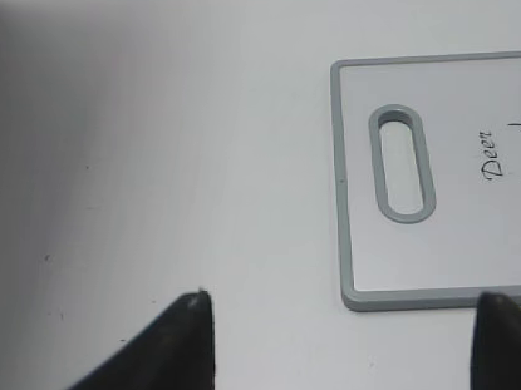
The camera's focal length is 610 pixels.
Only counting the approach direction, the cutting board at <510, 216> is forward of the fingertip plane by 27.7 cm.
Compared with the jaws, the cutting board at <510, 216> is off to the right.
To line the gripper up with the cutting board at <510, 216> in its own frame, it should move 11.6 cm to the right and 9.8 cm down.
